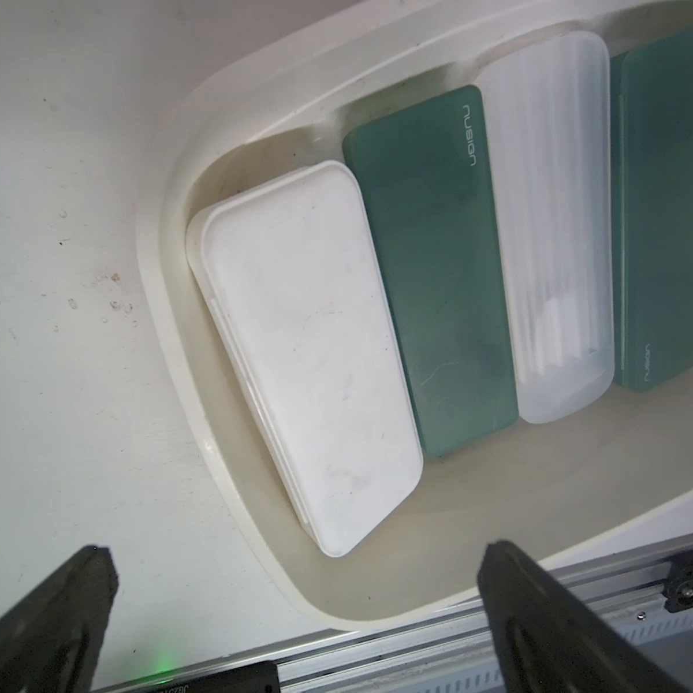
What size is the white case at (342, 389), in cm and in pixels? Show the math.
Real size ≈ 19.2 cm
Opposite edges: (258, 187), (392, 510)
Apparent size = √((392 - 258)² + (510 - 187)²) = 350 px
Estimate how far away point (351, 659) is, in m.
0.36
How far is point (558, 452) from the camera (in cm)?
27.0
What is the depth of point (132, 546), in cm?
27.4
